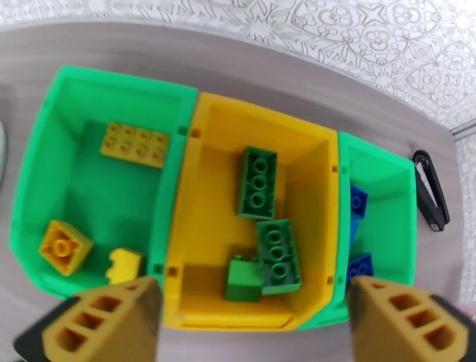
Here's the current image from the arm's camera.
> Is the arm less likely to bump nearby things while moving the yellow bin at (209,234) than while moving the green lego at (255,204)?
no
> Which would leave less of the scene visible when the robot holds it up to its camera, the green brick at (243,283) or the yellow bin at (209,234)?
the yellow bin
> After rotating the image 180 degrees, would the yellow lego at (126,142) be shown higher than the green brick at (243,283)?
no
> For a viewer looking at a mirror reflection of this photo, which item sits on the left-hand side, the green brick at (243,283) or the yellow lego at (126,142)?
the green brick
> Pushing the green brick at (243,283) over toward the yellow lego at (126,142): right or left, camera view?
left
